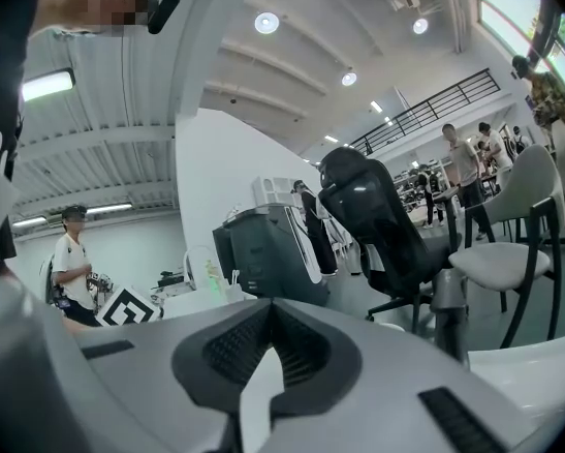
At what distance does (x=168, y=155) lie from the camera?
86.30 inches

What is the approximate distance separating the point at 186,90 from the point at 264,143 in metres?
2.297

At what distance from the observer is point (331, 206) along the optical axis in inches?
33.97

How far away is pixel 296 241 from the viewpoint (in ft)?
4.365

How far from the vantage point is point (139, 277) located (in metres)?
3.002

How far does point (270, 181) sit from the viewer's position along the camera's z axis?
2708 millimetres

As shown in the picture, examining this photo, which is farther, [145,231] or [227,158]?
[145,231]

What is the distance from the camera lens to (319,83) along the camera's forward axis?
4635 millimetres

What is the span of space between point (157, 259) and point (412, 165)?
8.584 m

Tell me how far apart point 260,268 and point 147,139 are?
7.182 ft

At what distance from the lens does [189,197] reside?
1.310 m

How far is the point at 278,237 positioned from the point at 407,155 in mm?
5730

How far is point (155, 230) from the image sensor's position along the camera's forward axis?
11.577 ft

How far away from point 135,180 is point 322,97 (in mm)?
7179

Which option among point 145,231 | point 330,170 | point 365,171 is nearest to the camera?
point 365,171

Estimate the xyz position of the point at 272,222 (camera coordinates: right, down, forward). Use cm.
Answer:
(-8.0, -2.8, 120.0)

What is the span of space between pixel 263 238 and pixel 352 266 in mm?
1779

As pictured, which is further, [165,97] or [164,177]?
[164,177]

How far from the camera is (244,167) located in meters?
2.707

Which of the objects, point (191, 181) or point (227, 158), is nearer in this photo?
point (191, 181)

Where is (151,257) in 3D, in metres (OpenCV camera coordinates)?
(-3.420, 0.819, 3.301)

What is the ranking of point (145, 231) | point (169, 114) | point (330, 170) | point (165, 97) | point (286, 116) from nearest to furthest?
point (330, 170) < point (165, 97) < point (169, 114) < point (145, 231) < point (286, 116)

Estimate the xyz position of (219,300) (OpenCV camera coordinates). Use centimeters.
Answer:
(-36.4, 43.4, 82.3)
